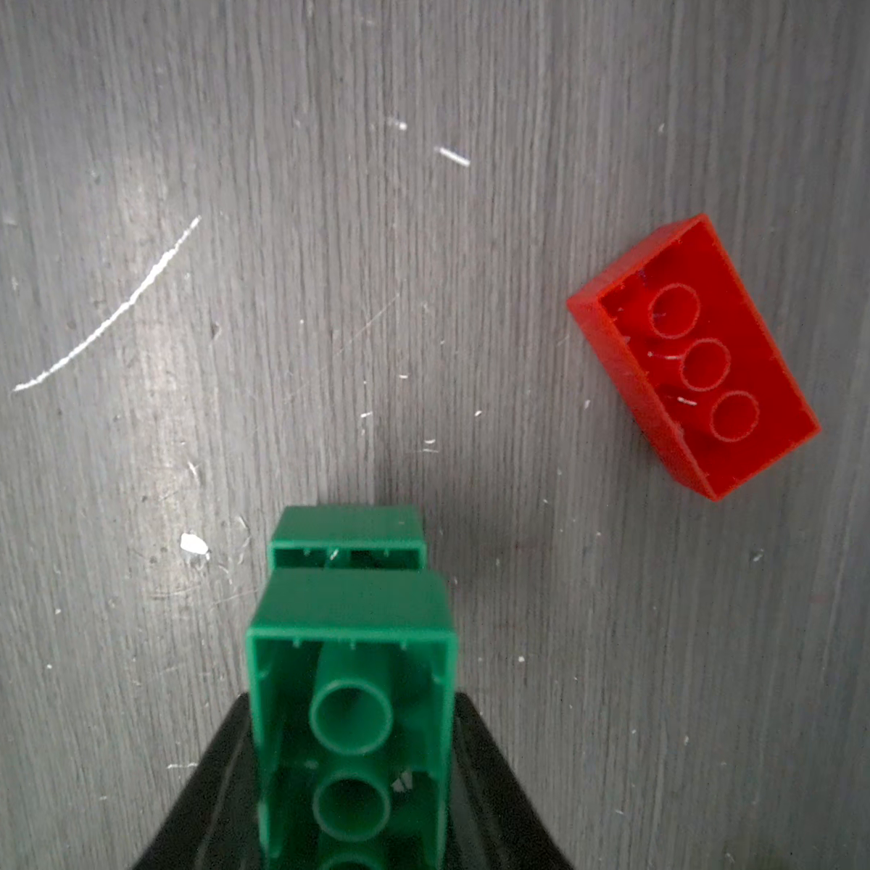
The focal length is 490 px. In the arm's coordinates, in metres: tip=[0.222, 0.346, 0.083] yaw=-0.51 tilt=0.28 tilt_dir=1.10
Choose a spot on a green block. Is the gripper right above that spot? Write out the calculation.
Green block: pixel (351, 603)
Where the gripper would land: (367, 716)
Gap right in the image ≈ -0.003 m
Gap up in the image ≈ 0.028 m
Image right, in the arm's axes = (cos(yaw), sin(yaw)) = (cos(-0.51), sin(-0.51)) = (0.873, -0.488)
Image up, in the arm's axes = (-sin(yaw), cos(yaw)) = (0.488, 0.873)
Move = gap right · image right + gap up · image up = -0.003 · (0.873, -0.488) + 0.028 · (0.488, 0.873) = (0.011, 0.026) m
New position = tip + move = (0.222, 0.346) + (0.011, 0.026) = (0.233, 0.372) m
Length of the move = √(0.011² + 0.026²) = 0.028 m
Lined up (within 0.02 m)? 0.028 ≥ 0.02, so no
